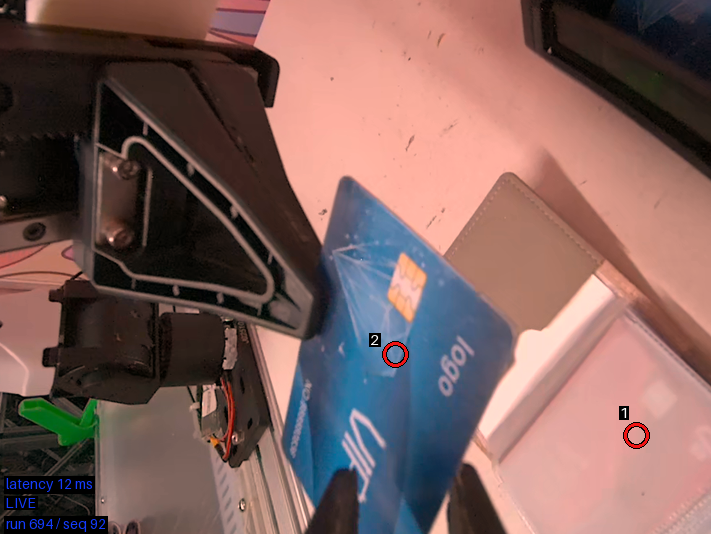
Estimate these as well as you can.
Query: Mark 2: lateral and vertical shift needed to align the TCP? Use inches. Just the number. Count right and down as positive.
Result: (+0.0, -0.5)
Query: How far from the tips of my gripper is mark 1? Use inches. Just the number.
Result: 5.0
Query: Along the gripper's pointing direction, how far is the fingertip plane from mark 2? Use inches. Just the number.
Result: 0.8
